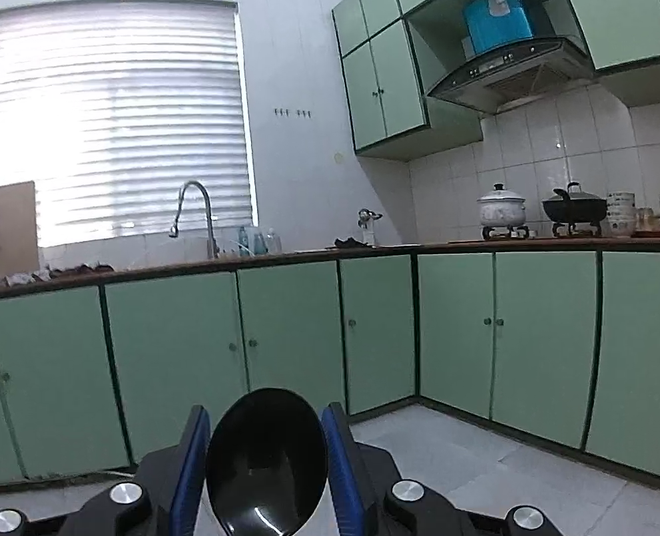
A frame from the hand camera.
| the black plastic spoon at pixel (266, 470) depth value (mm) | 100 |
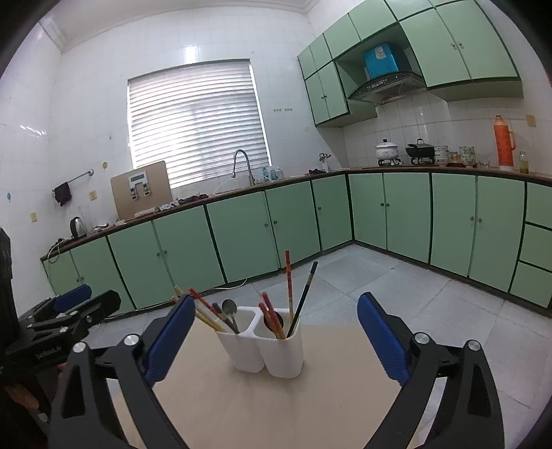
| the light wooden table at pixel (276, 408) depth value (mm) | 273 |
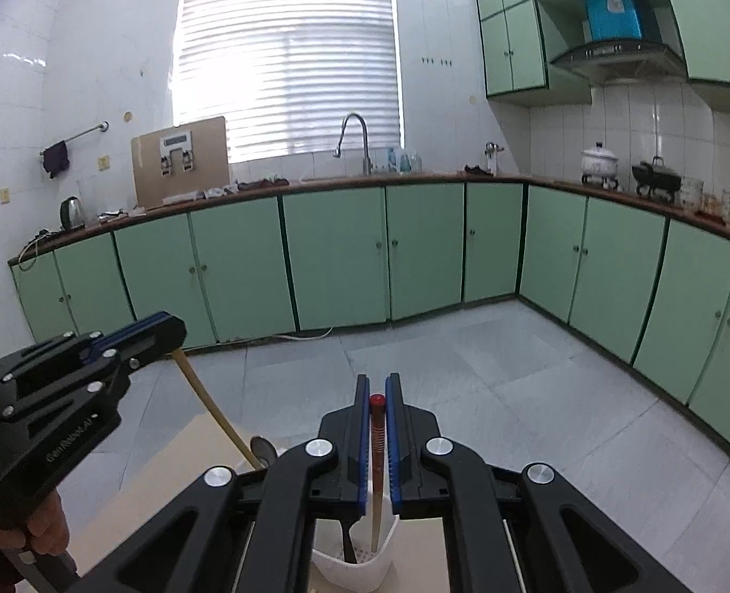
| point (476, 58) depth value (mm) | 1827 |
